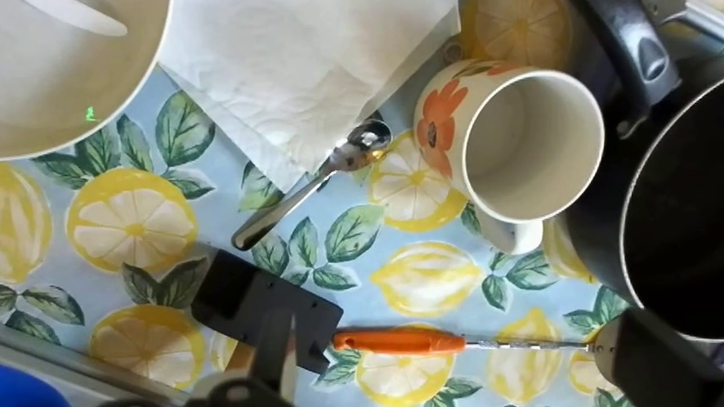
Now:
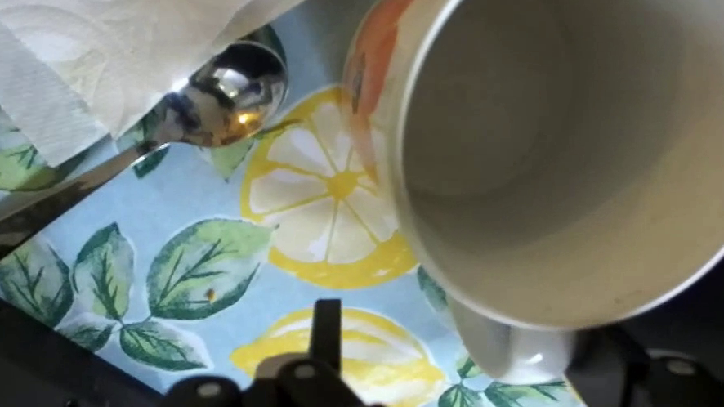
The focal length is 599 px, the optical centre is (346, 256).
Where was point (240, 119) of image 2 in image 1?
[373, 155]
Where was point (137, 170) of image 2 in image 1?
[317, 188]
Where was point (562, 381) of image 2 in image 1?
[547, 263]
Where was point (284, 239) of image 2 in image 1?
[391, 210]
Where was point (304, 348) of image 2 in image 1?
[406, 268]
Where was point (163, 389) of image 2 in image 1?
[338, 302]
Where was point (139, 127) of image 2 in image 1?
[322, 167]
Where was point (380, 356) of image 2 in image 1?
[447, 265]
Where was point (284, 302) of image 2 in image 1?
[394, 244]
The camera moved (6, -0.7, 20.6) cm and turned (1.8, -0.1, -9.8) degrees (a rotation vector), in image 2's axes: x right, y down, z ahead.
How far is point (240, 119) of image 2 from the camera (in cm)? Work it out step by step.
In image 1: (373, 155)
Lens distortion: small
Without the rotation = (373, 155) rotated by (-1.8, 0.1, 9.8) degrees = (389, 180)
Disparity in x = 389 - 240 = 149 px
Pixels from centre = 389 - 346 = 43 px
Depth = (focal length * move right - pixels from centre * move ahead) / disparity = (599 * 6 - 43 * 20.6) / 149 = (3594 - 885.8) / 149 = 2708.2 / 149 = 18.2 cm
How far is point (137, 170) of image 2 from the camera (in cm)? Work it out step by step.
In image 1: (317, 188)
Lens distortion: small
Without the rotation = (317, 188) rotated by (-1.8, 0.1, 9.8) degrees = (328, 203)
Disparity in x = 328 - 137 = 191 px
Pixels from centre = 328 - 346 = -18 px
Depth = (focal length * move right - pixels from centre * move ahead) / disparity = (599 * 6 - (-18) * 20.6) / 191 = (3594 - (-370.8)) / 191 = 3964.8 / 191 = 20.8 cm
